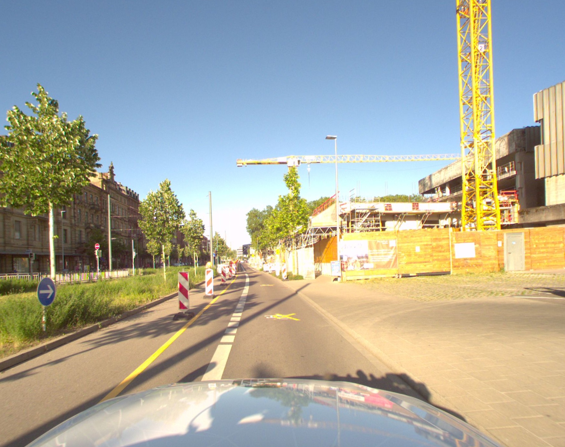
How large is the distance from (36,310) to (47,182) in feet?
11.5

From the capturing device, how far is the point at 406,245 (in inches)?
742

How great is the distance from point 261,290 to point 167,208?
702 centimetres

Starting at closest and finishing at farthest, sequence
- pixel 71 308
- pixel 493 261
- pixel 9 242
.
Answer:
1. pixel 71 308
2. pixel 493 261
3. pixel 9 242

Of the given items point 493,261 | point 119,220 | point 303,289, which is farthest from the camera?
point 119,220

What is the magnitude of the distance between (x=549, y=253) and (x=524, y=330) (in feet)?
60.0

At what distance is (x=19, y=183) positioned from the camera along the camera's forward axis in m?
7.36

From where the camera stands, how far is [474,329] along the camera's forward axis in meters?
5.86

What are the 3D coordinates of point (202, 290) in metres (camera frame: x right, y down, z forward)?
(-4.25, 3.44, 15.76)

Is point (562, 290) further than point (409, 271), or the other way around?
point (409, 271)

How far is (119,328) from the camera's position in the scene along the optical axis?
258 inches

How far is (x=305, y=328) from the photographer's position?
683cm

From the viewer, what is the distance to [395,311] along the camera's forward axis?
26.7 ft

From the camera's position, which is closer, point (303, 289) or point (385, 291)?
point (385, 291)

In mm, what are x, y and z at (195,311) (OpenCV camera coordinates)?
(-2586, 2563, 8842)

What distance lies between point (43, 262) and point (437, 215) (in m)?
53.2

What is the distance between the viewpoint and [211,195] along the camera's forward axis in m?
37.7

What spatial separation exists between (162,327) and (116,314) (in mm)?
1939

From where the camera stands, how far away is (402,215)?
38.2 metres

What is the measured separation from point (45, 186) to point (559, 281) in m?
17.8

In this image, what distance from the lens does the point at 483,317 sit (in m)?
6.80

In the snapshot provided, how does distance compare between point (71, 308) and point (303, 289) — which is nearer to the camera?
point (71, 308)

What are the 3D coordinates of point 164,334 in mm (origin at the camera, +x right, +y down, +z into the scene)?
(-2484, 2263, 6120)
